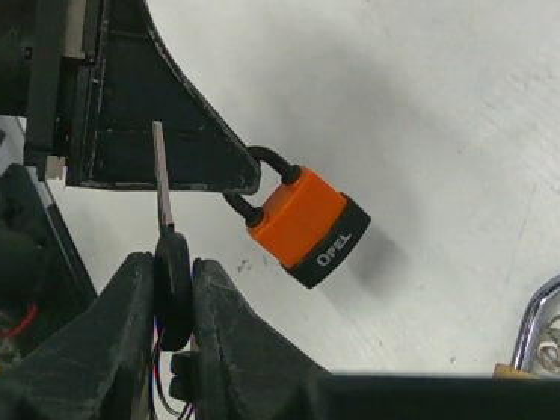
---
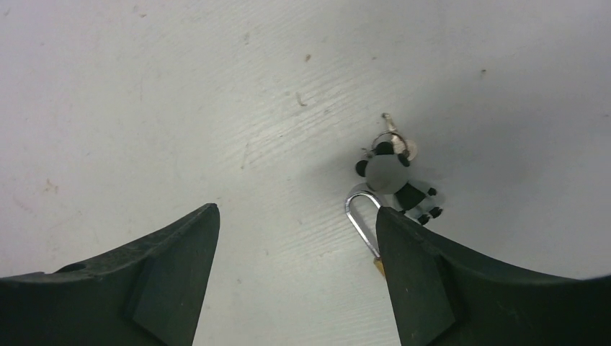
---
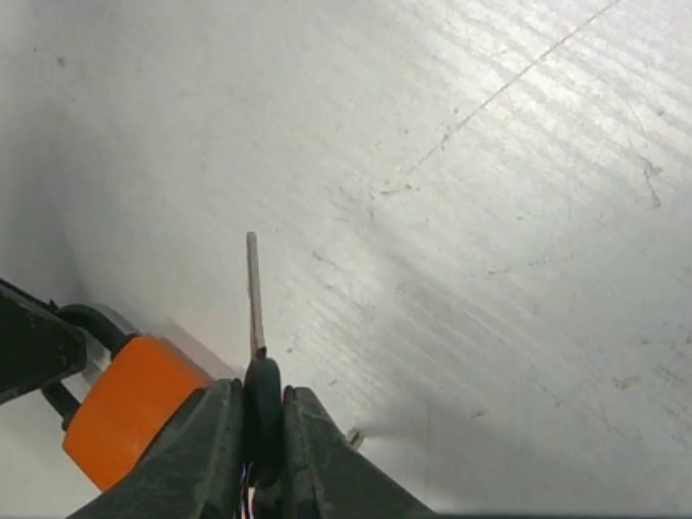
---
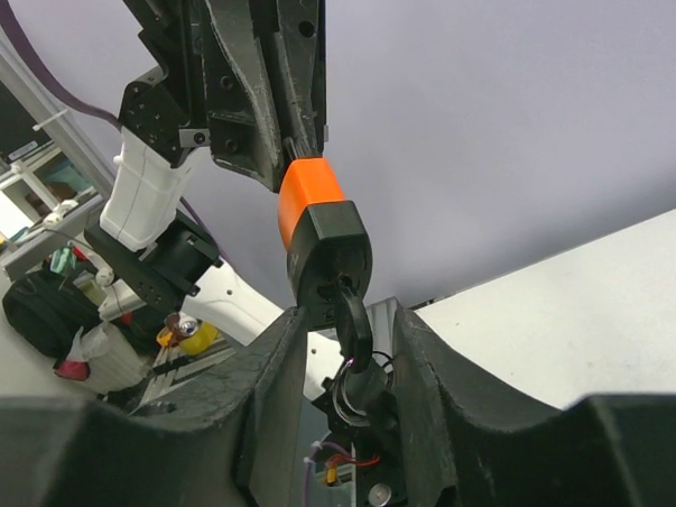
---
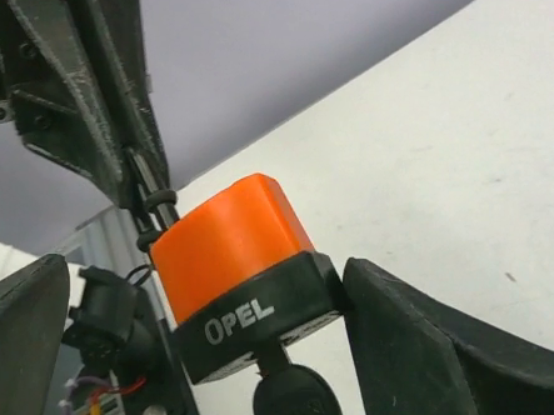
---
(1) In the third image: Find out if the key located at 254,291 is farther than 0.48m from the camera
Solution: no
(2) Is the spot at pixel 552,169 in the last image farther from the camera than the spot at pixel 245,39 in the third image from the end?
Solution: yes
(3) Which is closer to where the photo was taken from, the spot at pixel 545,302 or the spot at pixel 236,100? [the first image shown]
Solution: spot at pixel 545,302
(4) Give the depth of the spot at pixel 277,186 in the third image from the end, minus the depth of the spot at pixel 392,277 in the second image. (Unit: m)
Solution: 0.071
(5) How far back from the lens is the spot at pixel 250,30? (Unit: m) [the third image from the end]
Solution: 0.195
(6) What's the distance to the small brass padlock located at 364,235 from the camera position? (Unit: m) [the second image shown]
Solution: 0.218
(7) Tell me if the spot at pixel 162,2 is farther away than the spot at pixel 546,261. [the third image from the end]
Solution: yes
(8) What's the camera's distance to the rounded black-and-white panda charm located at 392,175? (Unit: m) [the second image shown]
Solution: 0.191
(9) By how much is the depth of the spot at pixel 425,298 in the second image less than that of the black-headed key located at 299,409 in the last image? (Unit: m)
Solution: 0.048
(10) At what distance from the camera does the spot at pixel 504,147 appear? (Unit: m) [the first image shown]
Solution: 0.336
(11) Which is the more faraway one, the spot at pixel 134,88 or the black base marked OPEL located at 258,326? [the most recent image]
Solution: spot at pixel 134,88
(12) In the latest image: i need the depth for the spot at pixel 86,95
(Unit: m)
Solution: 0.174
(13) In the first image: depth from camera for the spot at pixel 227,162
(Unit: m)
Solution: 0.286
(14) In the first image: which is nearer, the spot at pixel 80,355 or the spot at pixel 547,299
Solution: spot at pixel 80,355
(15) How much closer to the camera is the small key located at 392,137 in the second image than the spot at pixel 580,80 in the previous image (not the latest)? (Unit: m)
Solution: 0.467
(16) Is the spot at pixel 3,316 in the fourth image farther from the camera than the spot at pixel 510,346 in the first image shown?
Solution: yes
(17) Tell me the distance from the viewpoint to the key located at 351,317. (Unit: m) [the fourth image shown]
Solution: 0.152
